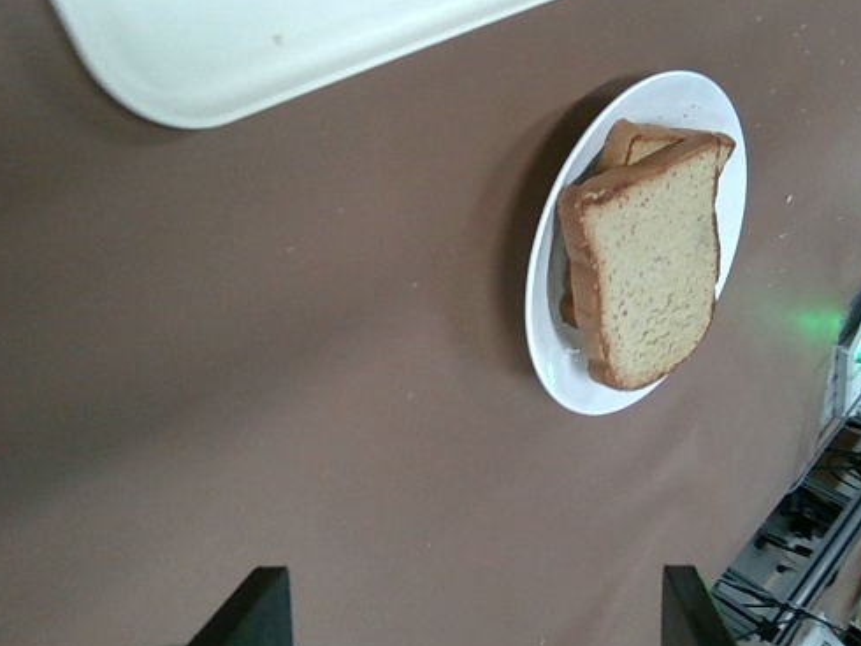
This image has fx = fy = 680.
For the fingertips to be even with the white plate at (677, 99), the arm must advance 25.9 cm.
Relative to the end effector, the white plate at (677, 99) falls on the right.
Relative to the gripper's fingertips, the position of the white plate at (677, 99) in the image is higher.
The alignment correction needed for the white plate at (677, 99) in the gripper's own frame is 10.4 cm to the right and 17.7 cm up.
